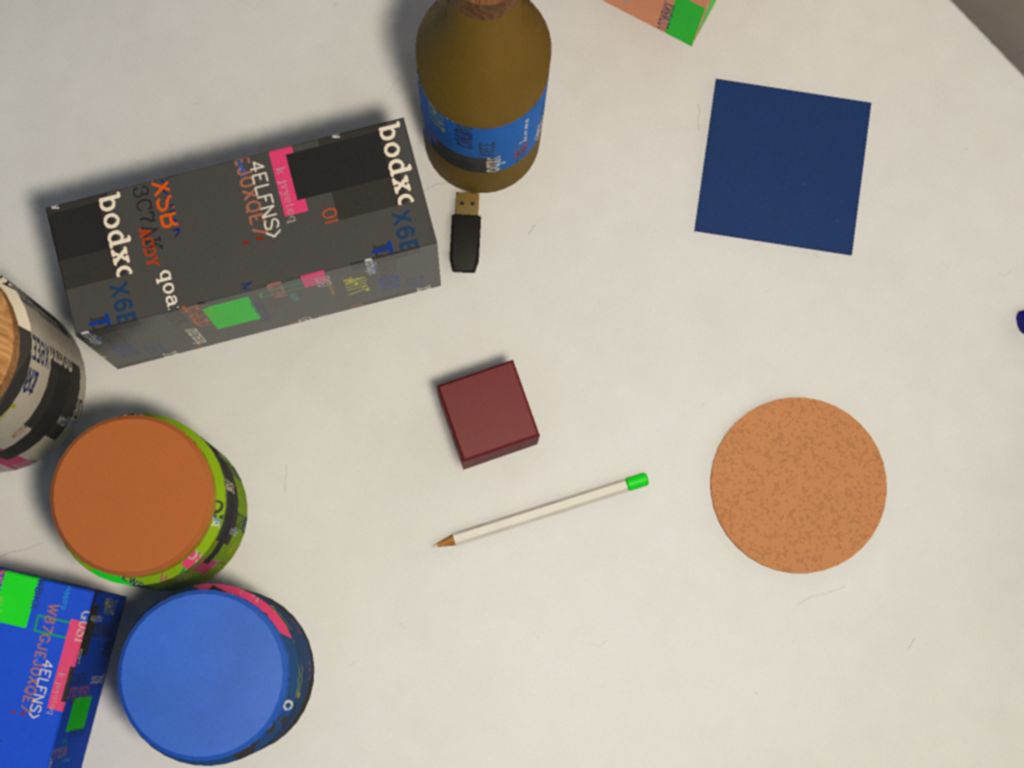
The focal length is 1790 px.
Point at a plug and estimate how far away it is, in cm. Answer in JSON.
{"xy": [465, 233], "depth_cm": 90.9}
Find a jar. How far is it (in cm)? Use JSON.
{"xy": [148, 503], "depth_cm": 78.8}
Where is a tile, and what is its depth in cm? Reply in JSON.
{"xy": [783, 167], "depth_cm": 92.5}
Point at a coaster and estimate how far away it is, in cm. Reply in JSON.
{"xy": [798, 485], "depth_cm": 89.9}
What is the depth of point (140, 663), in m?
0.78
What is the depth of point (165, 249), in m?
0.81
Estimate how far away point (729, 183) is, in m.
0.92
